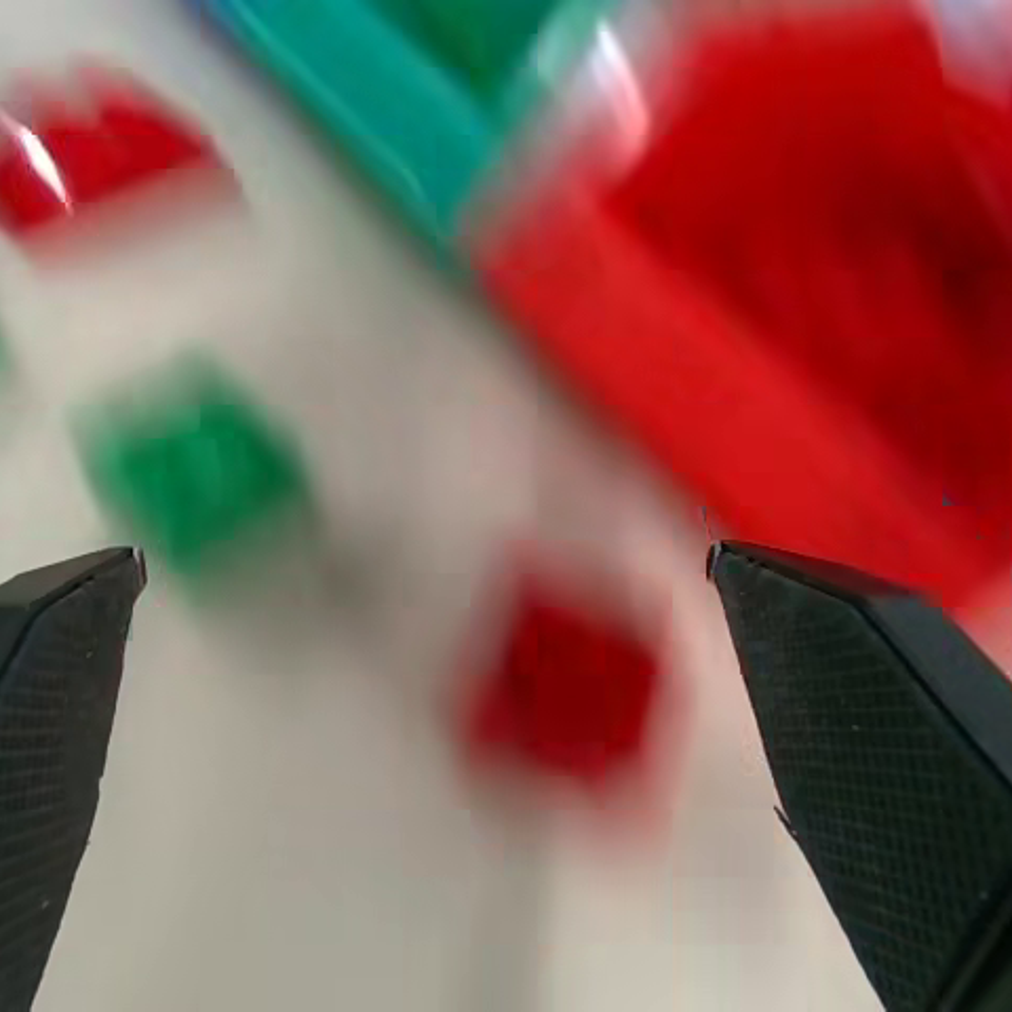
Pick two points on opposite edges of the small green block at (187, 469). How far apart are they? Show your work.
Real span ≈ 3.5 cm
Edge pixels: (121, 512), (265, 420)
Apparent span = √((265 - 121)² + (512 - 420)²) = 171 px
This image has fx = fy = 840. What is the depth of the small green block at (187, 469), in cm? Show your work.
Distance from the camera = focal length · real span / apparent span = 840 · 3.5 / 171 = 17.2 cm
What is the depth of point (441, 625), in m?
0.161
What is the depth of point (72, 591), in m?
0.083
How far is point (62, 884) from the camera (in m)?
0.077
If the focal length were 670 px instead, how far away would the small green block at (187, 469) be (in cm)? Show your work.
Distance from the camera = focal length · real span / apparent span = 670 · 3.5 / 171 = 13.7 cm
